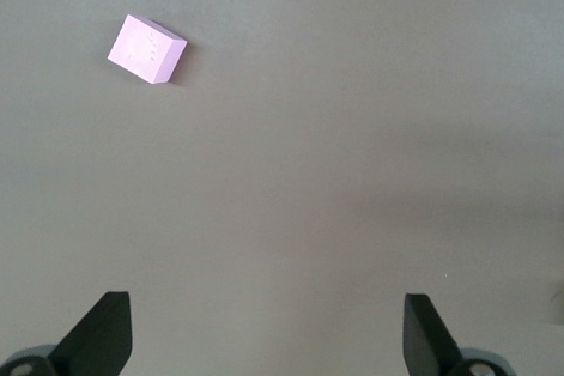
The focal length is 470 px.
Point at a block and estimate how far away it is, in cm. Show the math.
Pixel: (146, 49)
Edges: (118, 36), (175, 64)
Span in pixels = sqrt((175 - 118)^2 + (64 - 36)^2) = 64 px
Real span: about 7.4 cm
Depth = focal length * real span / span in pixels = 470 * 7.4 / 64 = 54.3 cm
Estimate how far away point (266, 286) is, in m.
0.659
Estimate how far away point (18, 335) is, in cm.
69.9
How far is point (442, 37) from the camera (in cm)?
58.3
